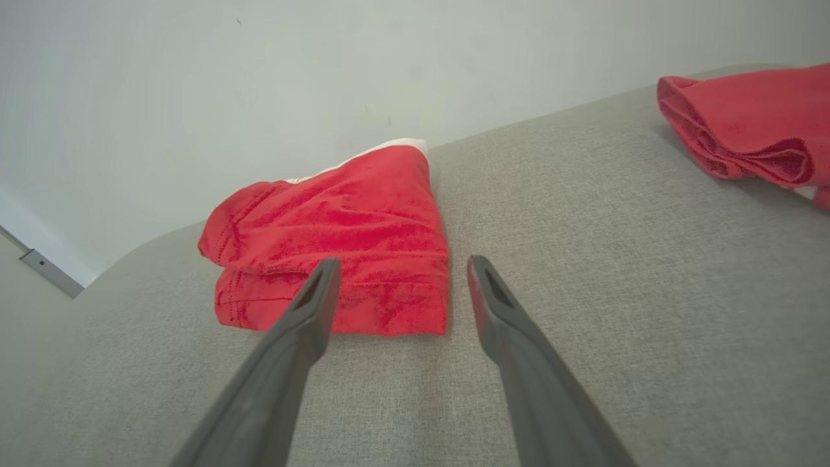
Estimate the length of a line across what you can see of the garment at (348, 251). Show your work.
Physical size ≈ 15.7 cm
Edge pixels: (217, 281), (442, 231)
Size in the image = sqrt((442 - 217)^2 + (281 - 231)^2) = 230 px
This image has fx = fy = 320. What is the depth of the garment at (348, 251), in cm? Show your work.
Depth = focal length * physical size / size in the image = 320 * 15.7 / 230 = 21.8 cm
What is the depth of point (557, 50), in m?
0.484
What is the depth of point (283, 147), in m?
0.647
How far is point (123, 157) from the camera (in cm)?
70.7
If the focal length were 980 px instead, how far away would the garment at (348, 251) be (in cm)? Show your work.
Depth = focal length * physical size / size in the image = 980 * 15.7 / 230 = 66.9 cm
